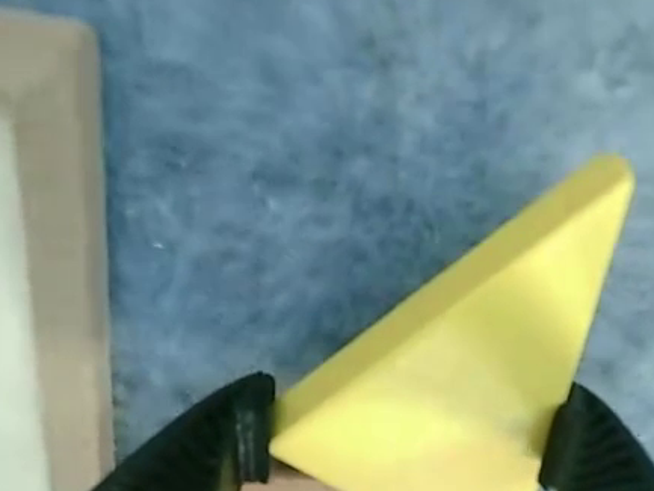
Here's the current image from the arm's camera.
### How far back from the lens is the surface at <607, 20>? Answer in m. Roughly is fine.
0.09 m

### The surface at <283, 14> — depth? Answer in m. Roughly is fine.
0.10 m

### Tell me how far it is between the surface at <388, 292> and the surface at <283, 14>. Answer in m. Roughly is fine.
0.05 m

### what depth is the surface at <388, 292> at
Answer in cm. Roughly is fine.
12 cm

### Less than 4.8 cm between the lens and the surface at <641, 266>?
no

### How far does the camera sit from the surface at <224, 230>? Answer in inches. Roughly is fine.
4 in

